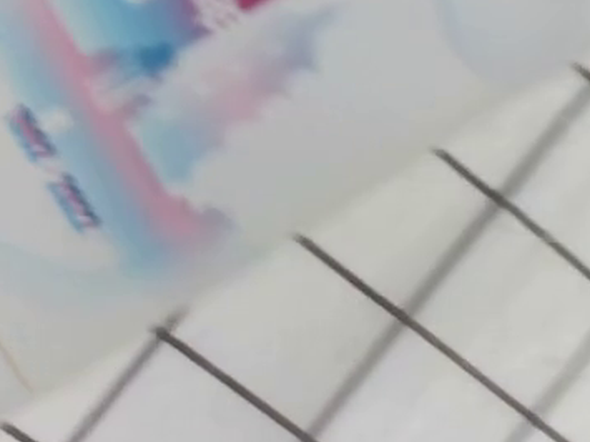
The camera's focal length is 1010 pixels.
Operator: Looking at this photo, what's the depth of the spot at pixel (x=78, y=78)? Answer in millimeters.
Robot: The camera sees the spot at pixel (x=78, y=78) at a depth of 228 mm.
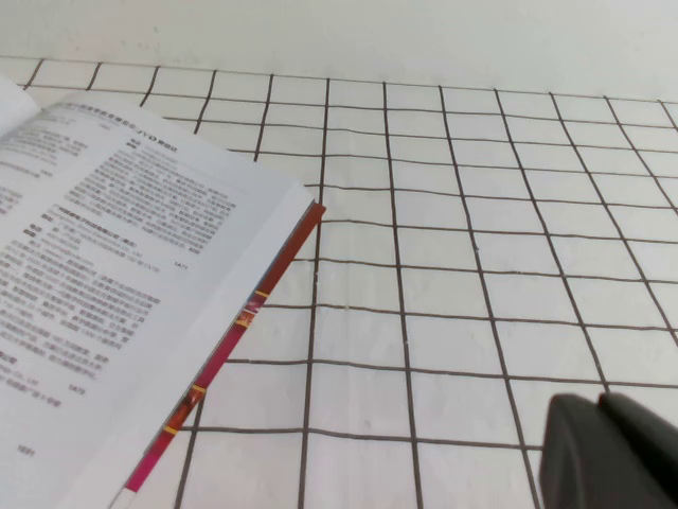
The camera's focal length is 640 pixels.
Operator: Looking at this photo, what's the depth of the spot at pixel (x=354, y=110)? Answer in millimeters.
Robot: The camera sees the spot at pixel (x=354, y=110) at a depth of 514 mm.
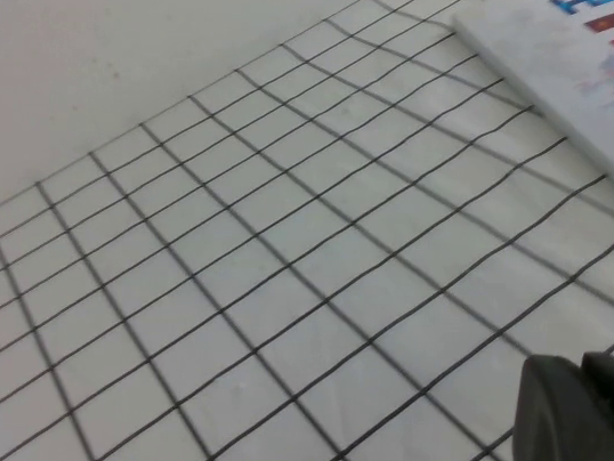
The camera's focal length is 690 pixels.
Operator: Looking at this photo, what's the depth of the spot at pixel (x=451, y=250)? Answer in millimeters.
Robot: The camera sees the spot at pixel (x=451, y=250) at a depth of 366 mm.
